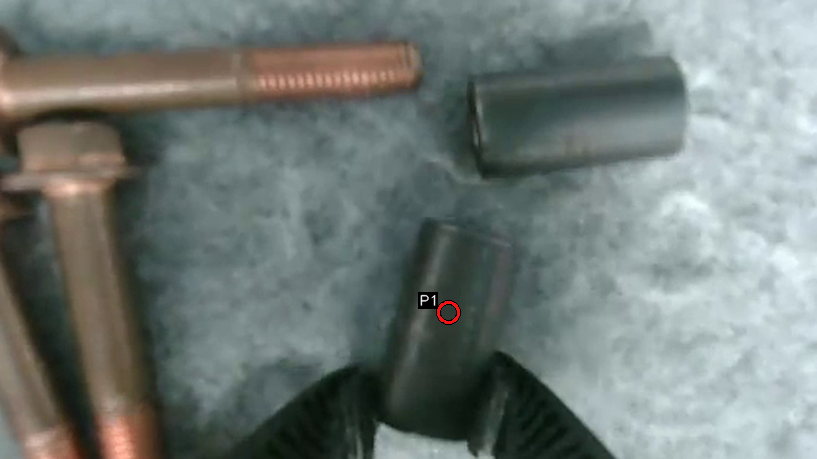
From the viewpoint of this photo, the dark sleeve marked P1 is 109 millimeters away.
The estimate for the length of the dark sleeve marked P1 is 35 millimeters.
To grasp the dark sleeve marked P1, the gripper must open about 18 millimeters.
